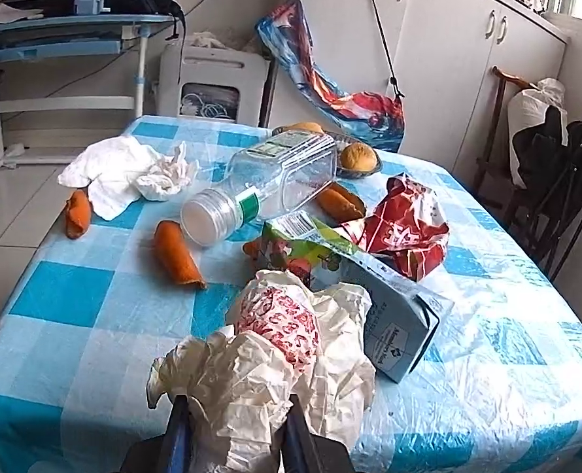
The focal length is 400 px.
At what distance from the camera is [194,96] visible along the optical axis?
1306 mm

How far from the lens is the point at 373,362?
21.8cm

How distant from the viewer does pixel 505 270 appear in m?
0.38

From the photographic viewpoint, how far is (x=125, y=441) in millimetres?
151

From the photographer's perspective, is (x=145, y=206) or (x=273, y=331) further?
(x=145, y=206)

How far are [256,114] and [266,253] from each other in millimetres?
1196

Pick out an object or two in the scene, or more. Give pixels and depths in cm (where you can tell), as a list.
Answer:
- clear plastic bottle (268, 182)
- blue carton (392, 313): 21.1 cm
- red wrapper (404, 227): 35.1 cm
- blue-checked table (78, 339): 18.9 cm

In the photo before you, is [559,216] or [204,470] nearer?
[204,470]

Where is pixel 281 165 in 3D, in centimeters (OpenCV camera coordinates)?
(-0.7, -5.6, 31.5)

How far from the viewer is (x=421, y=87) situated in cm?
138.6

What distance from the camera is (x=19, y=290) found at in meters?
0.21

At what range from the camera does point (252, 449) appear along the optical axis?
3.54 inches

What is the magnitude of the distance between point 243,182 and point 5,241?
949 mm

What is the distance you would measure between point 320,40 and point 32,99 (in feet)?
3.39

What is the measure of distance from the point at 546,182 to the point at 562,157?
0.338 feet

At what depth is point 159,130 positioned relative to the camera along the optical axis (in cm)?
50.2

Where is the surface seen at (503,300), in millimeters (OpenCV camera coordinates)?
(196, 49, 329)

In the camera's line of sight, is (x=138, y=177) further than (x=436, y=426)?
Yes
